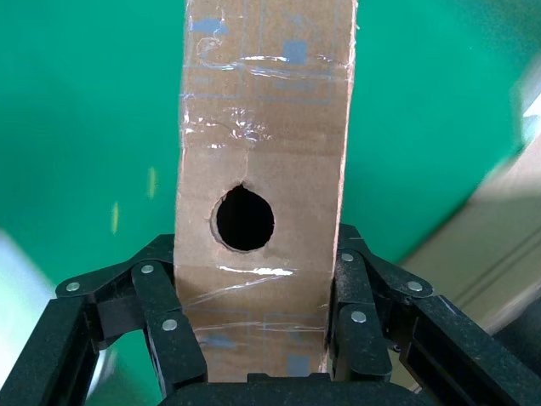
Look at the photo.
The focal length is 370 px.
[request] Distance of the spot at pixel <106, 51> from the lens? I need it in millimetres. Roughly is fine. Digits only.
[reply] 448
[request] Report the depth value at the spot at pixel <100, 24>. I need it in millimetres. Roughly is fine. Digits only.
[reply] 448
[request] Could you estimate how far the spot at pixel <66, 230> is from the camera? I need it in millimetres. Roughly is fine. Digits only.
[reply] 461
